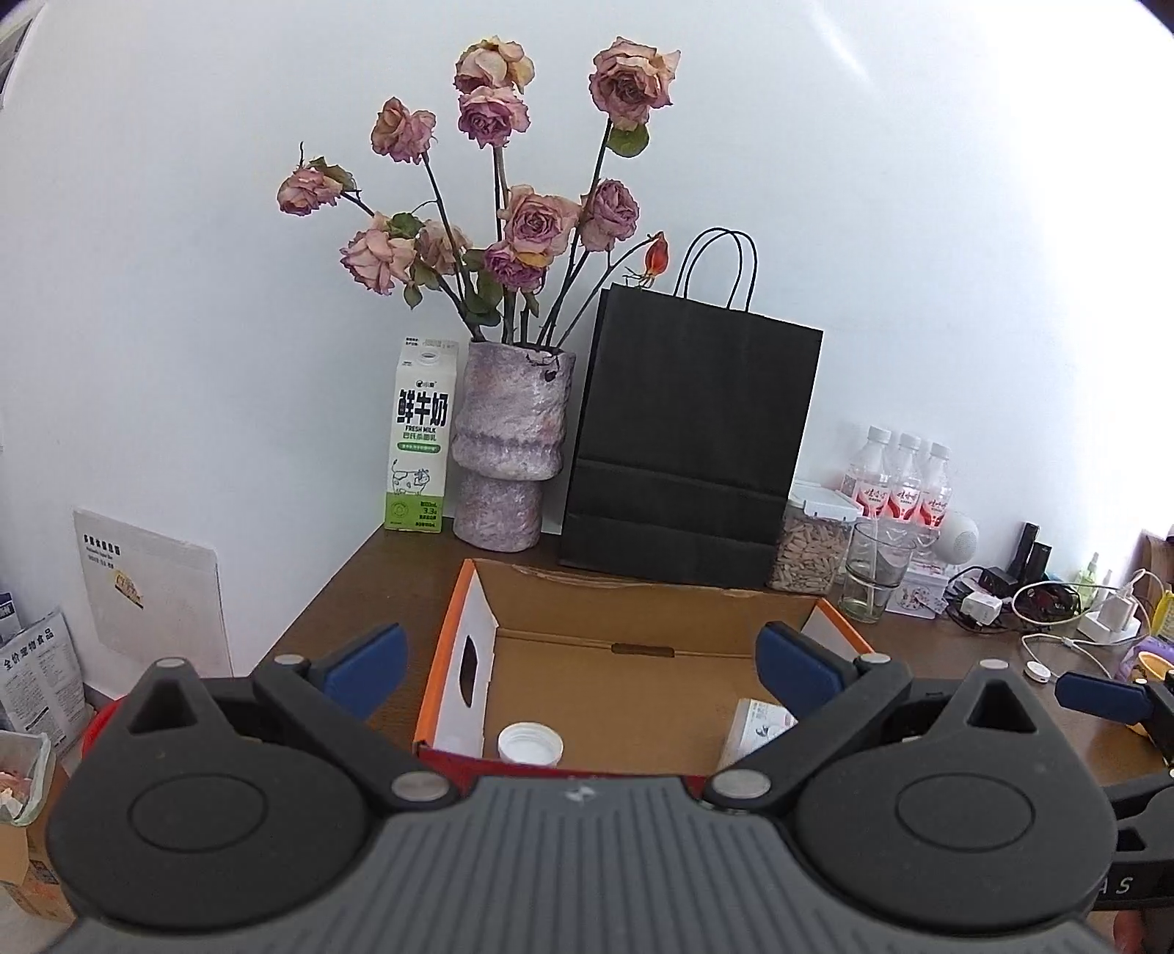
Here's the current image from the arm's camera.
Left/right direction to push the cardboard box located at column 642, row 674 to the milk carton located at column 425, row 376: left.
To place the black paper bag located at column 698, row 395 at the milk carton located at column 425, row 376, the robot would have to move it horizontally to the left in the image.
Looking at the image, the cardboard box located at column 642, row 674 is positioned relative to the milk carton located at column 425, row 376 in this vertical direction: down.
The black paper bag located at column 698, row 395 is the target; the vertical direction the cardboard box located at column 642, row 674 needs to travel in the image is up.
